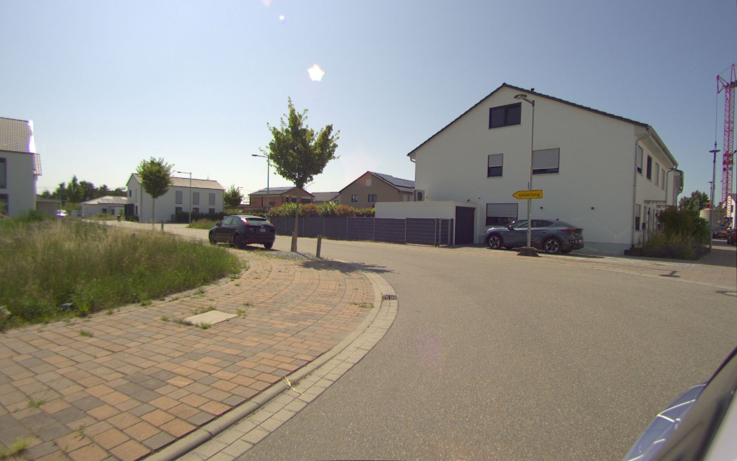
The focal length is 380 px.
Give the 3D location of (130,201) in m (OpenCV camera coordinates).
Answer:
(-40.14, -4.10, 65.51)

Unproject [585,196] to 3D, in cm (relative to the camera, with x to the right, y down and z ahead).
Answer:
(1138, -146, 1955)

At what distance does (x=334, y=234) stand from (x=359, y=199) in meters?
42.6

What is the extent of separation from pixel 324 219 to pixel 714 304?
22.2 metres

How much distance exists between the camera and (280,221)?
31.4 metres

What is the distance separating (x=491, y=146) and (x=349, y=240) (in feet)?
33.7

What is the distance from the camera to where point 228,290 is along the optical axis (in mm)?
7393

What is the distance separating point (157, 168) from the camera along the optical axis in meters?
29.0

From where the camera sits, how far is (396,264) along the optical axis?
12814 mm

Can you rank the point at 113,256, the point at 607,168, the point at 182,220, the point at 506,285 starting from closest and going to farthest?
the point at 113,256 → the point at 506,285 → the point at 607,168 → the point at 182,220

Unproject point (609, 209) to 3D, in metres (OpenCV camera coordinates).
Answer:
(12.15, -0.78, 18.80)

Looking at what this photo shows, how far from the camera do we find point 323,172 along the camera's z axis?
51.2 feet

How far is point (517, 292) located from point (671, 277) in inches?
223

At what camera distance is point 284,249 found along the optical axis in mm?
17088

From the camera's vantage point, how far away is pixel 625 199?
60.2 feet

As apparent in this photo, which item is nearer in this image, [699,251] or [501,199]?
[699,251]

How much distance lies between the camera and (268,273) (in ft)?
32.1

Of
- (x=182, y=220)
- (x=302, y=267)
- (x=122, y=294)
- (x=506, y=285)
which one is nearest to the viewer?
(x=122, y=294)

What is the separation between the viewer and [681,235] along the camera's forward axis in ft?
64.0

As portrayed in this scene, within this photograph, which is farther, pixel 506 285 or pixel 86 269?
pixel 506 285

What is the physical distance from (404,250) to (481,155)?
9556mm

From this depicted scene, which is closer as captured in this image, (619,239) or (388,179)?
(619,239)

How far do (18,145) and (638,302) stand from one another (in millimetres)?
42935
